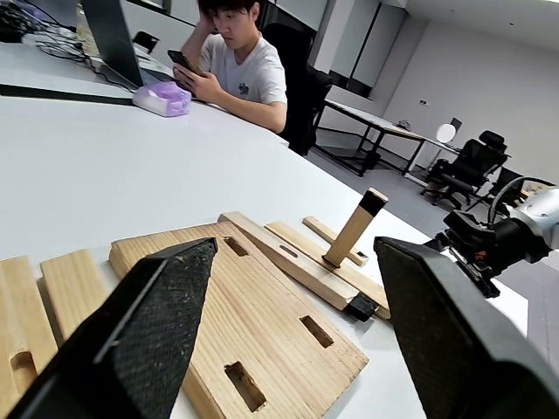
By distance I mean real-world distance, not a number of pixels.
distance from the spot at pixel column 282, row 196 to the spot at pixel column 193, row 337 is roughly 18.1 in
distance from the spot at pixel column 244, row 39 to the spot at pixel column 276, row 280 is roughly 41.8 in
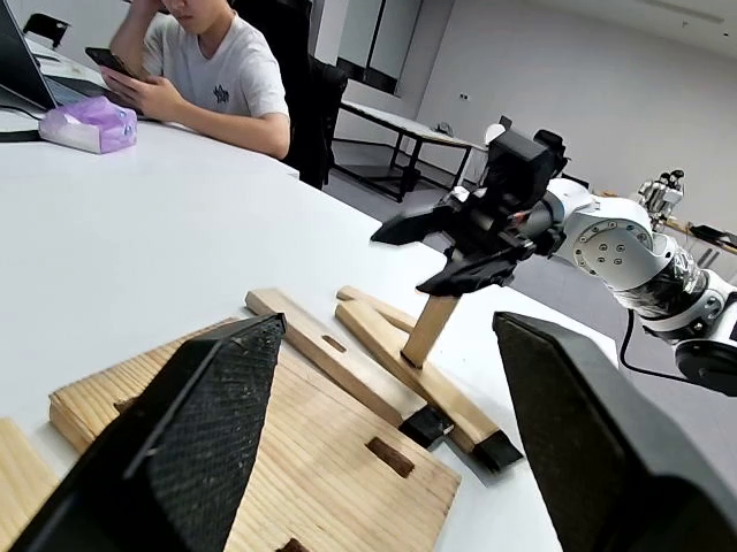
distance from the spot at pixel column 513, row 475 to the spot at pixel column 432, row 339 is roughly 5.2 in
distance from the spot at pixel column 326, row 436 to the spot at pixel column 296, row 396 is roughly 1.6 in
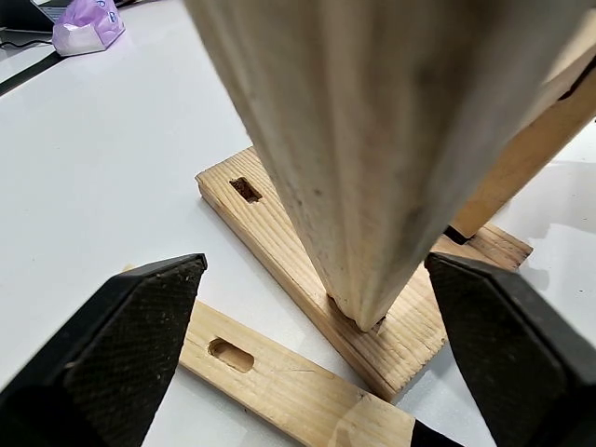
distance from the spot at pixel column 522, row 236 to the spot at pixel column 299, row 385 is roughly 8.0 in
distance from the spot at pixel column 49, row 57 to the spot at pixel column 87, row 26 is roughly 4.6 in
